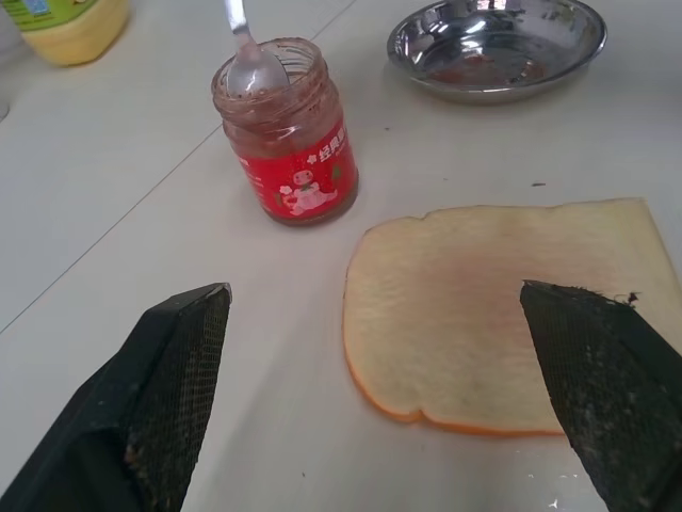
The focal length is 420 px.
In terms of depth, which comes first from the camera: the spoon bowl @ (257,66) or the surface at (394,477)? Of the spoon bowl @ (257,66) and the surface at (394,477), the shallower in depth is the surface at (394,477).
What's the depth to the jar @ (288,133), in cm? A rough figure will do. The estimated depth of the jar @ (288,133) from the camera is 19 cm.
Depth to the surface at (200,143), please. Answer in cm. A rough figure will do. The surface at (200,143) appears at a camera distance of 31 cm.
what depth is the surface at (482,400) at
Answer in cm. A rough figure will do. Looking through the camera, the surface at (482,400) is about 15 cm away.
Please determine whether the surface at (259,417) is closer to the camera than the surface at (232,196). yep
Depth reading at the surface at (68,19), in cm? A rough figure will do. The depth of the surface at (68,19) is 40 cm.
